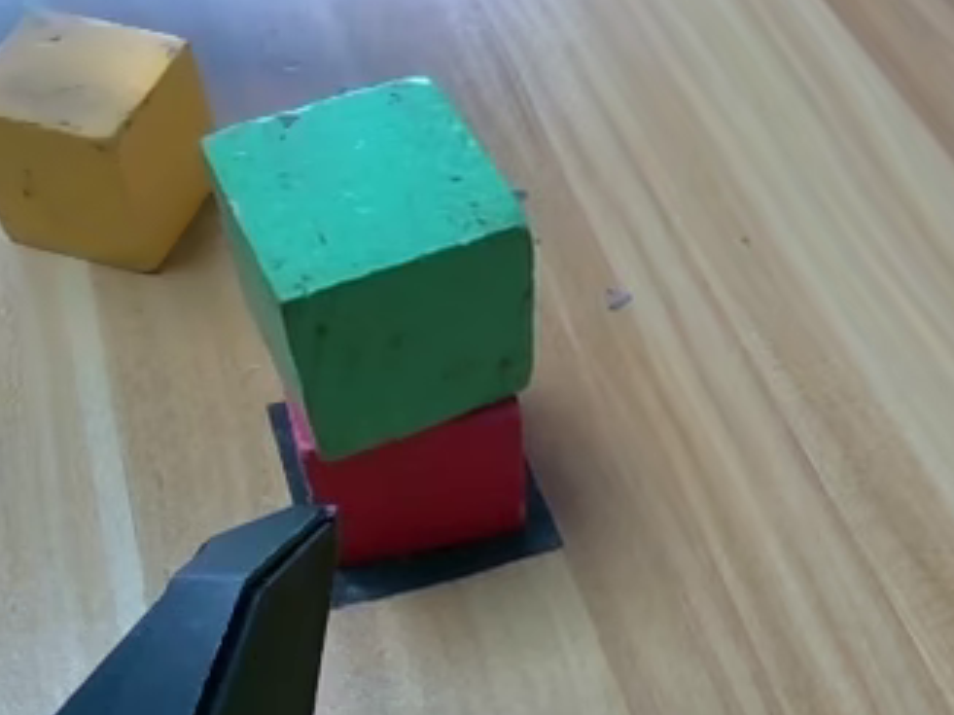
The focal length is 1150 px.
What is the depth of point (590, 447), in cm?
24.7
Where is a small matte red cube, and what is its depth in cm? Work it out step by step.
Pixel: (439, 488)
Opposite edges: (310, 486), (523, 478)
Size in the image = sqrt((523 - 310)**2 + (486 - 478)**2) = 213 px
Actual size ~ 4.0 cm
Depth = focal length * actual size / size in the image = 1150 * 4.0 / 213 = 21.6 cm
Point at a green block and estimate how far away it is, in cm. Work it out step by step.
Pixel: (380, 234)
Opposite edges: (334, 101), (441, 423)
Size in the image = sqrt((441 - 334)**2 + (423 - 101)**2) = 339 px
Actual size ~ 5.5 cm
Depth = focal length * actual size / size in the image = 1150 * 5.5 / 339 = 18.7 cm
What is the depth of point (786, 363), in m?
0.261
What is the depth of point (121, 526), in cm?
23.3
